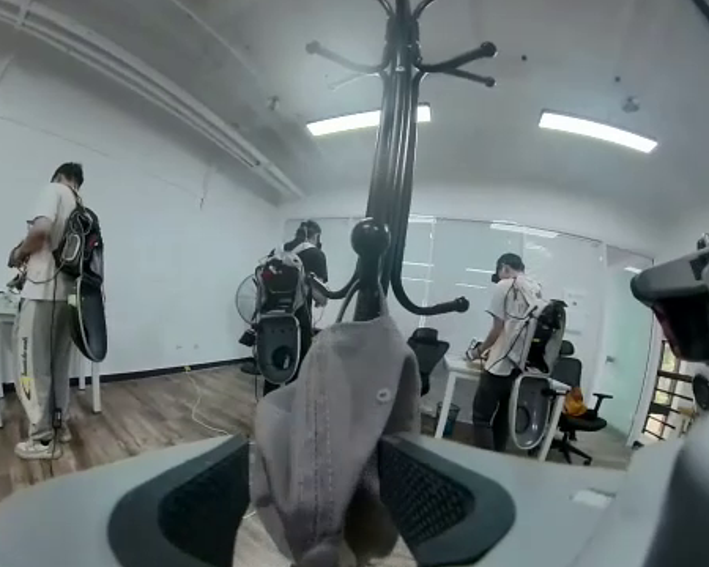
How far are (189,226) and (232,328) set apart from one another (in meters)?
1.54

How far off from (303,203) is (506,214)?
297.8 cm

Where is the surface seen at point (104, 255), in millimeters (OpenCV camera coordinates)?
(-2267, -356, 1509)

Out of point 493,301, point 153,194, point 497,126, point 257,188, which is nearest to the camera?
point 493,301

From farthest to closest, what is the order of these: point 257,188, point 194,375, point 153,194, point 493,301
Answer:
point 257,188 → point 194,375 → point 153,194 → point 493,301

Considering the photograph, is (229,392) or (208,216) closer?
(229,392)

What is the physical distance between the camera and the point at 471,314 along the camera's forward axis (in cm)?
279.6

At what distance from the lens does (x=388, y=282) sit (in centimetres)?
26.6

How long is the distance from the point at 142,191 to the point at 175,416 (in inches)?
88.10

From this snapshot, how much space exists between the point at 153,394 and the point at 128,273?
4.076 ft

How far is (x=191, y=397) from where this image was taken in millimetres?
1771

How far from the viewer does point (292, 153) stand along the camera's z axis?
11.527 feet

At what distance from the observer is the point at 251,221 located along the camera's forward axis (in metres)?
3.35

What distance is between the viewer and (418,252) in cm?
314.2

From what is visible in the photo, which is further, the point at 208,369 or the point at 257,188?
the point at 257,188

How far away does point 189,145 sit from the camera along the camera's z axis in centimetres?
228.8

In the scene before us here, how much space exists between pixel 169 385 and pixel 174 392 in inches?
9.18

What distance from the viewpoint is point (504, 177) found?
9.992 feet

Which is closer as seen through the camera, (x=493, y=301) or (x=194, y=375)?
(x=493, y=301)

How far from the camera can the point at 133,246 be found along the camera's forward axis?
1.79 metres

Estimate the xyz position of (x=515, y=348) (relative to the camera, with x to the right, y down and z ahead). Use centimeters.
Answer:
(100.7, 36.9, 132.1)

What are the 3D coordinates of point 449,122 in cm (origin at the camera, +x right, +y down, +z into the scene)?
(128.1, -212.5, 284.8)

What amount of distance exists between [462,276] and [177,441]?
10.874 feet
